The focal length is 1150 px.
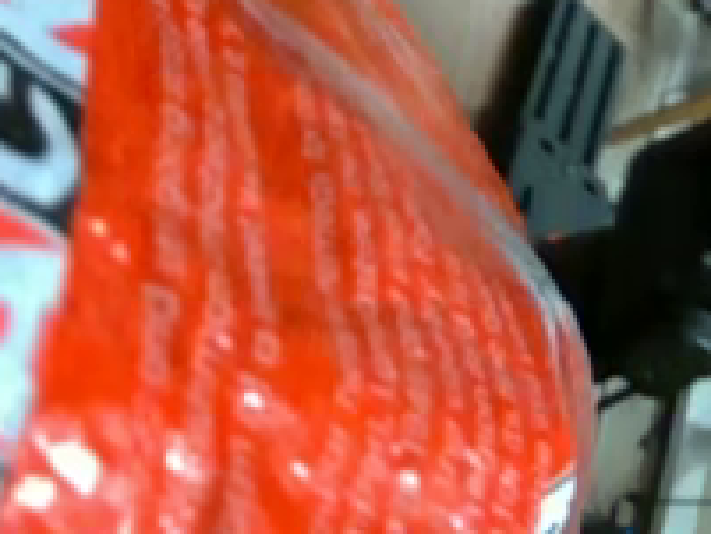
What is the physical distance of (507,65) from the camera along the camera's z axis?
0.607 meters

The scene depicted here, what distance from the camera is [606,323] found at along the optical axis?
43.5 cm

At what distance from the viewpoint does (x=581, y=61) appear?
2.028ft

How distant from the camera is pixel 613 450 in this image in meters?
1.883

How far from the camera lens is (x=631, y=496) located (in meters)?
1.889

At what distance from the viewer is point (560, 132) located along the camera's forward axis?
59.4cm

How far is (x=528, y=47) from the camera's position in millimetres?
616

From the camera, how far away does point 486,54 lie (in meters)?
0.599
